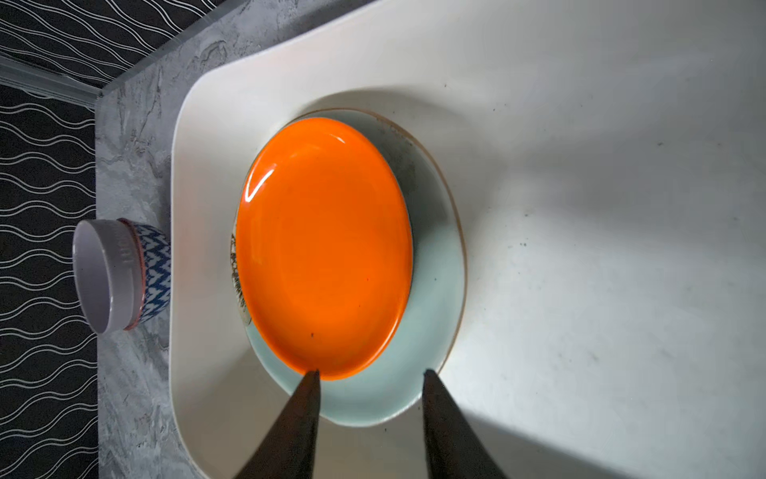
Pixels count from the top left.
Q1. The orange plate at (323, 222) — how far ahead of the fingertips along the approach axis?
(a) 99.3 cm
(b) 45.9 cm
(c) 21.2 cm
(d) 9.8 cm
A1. d

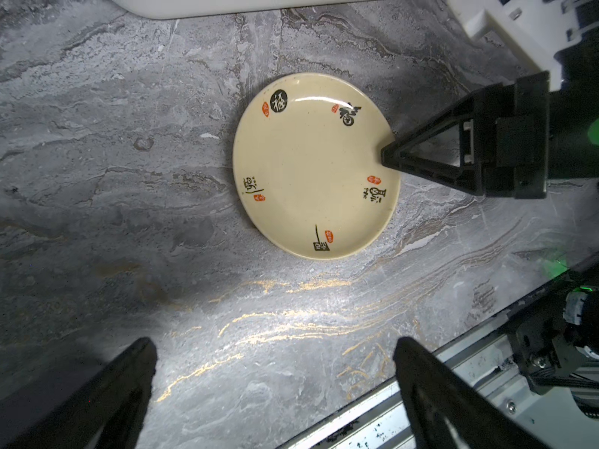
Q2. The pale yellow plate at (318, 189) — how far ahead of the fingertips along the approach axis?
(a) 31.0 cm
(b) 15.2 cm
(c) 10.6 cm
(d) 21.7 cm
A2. b

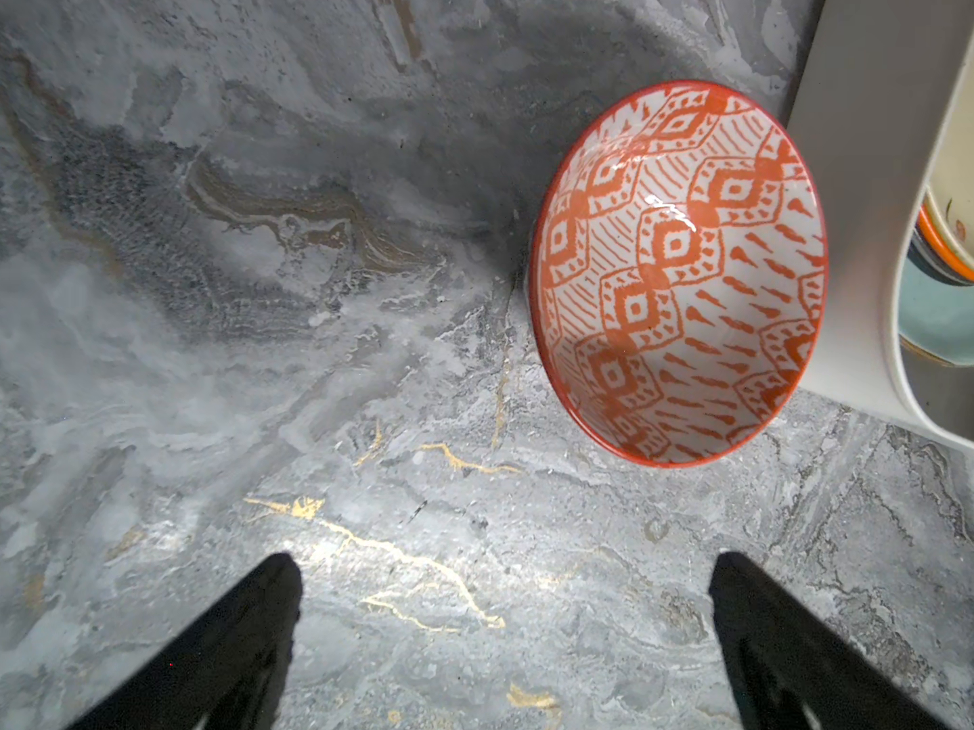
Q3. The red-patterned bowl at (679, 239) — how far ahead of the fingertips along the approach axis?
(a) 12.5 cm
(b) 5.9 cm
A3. a

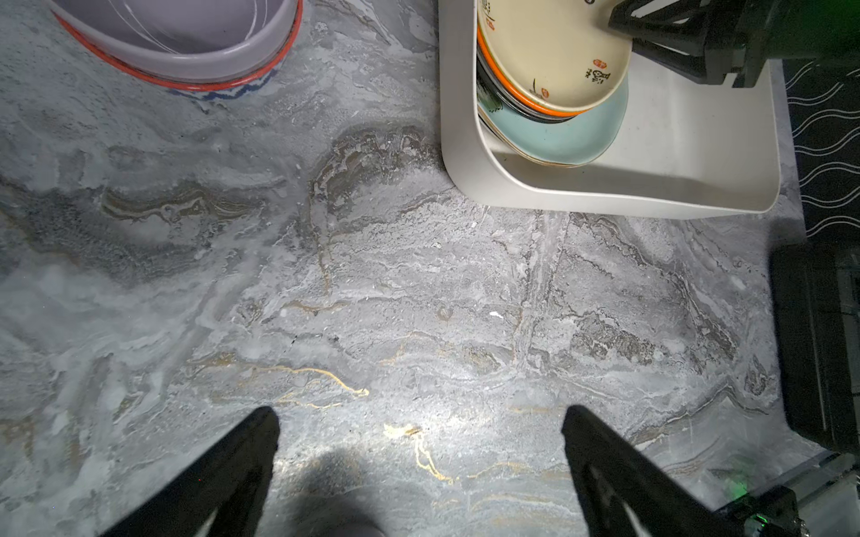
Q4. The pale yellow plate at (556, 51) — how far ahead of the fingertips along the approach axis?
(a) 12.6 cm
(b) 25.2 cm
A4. b

